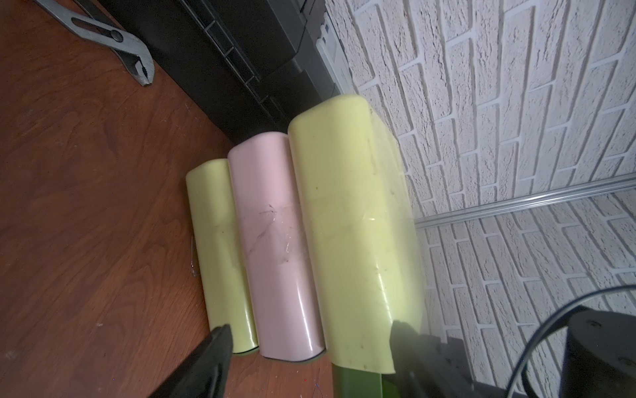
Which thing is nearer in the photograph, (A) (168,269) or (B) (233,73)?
(A) (168,269)

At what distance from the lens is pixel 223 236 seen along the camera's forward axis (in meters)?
0.24

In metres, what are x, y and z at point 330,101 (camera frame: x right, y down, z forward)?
(0.013, -0.073, 0.175)

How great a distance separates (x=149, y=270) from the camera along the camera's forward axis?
0.23 m

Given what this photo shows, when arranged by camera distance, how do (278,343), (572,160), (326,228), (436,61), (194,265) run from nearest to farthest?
(326,228)
(278,343)
(194,265)
(436,61)
(572,160)

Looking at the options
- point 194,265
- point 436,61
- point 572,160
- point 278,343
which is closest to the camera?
point 278,343

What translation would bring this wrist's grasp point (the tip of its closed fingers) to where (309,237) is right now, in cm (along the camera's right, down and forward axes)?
(-0.4, -2.2, 9.2)

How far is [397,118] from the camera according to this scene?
0.59m

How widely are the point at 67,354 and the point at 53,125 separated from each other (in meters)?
0.18

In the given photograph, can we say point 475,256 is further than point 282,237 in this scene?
Yes

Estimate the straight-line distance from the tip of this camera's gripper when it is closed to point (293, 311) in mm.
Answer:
113

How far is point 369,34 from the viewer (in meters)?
0.47

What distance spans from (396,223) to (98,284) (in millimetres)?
266

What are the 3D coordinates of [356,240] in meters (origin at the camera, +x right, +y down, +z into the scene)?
(0.032, 0.027, 0.167)

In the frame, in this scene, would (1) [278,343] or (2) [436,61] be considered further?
(2) [436,61]

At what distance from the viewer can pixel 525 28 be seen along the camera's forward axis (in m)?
0.42

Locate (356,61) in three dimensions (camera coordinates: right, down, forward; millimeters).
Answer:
(97, -299, 506)

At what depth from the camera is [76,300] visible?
18.2 cm

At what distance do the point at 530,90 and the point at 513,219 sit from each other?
0.41 meters

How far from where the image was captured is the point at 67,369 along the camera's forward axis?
0.557 ft

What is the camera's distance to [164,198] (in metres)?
0.26

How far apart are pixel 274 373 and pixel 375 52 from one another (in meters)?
0.60

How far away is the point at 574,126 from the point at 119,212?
35.67 inches

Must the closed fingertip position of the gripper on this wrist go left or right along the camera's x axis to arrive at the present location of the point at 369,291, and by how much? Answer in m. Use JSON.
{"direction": "right", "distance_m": 0.041}

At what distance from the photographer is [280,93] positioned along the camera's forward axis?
28.7 cm

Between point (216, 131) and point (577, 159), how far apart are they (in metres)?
0.92

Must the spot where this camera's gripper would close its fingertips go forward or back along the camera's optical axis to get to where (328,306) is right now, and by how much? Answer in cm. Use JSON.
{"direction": "forward", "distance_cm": 8.3}
